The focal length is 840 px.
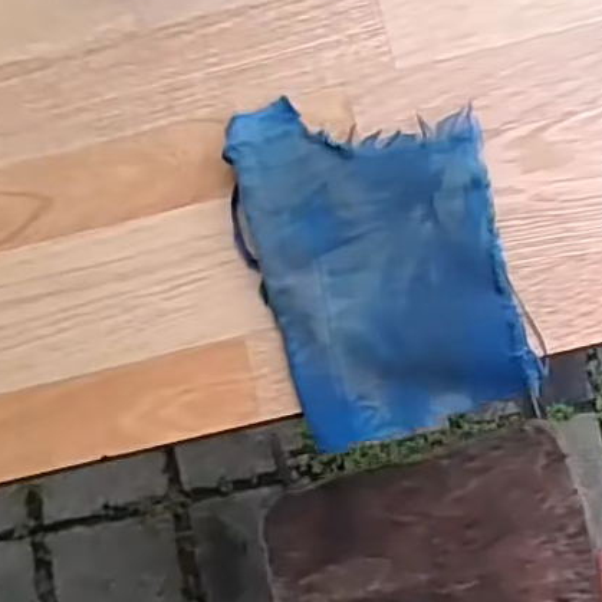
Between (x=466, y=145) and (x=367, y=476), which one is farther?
(x=367, y=476)

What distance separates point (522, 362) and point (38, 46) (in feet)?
1.298

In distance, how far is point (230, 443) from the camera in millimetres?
1303

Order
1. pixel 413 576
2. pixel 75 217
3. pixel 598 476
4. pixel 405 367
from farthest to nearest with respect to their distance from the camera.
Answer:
pixel 598 476
pixel 413 576
pixel 75 217
pixel 405 367

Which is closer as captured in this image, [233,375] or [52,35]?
[233,375]

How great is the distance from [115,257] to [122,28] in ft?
0.536

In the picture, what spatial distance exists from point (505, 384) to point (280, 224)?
0.172 metres

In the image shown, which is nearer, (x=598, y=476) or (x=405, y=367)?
(x=405, y=367)

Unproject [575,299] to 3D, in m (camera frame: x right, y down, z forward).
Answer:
(0.177, -0.001, 0.529)

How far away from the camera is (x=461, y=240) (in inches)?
20.65

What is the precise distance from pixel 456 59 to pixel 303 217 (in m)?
0.151

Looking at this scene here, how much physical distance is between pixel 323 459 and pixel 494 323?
78.6 centimetres

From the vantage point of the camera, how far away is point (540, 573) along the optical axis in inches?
29.26

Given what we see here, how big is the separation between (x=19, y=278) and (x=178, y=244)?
11.0cm

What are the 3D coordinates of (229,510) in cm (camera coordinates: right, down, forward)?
(-10.6, 31.8, 130.9)

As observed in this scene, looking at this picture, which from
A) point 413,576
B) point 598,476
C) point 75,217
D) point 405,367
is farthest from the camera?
point 598,476

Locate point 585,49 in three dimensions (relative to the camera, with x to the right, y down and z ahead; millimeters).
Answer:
(189, -167, 538)

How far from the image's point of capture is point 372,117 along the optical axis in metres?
0.553

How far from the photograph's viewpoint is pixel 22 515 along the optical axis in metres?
1.343

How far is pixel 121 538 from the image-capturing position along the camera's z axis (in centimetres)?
132.4

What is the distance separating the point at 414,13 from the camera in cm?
55.9

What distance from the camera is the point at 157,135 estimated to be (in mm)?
573

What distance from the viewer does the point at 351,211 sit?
531 millimetres
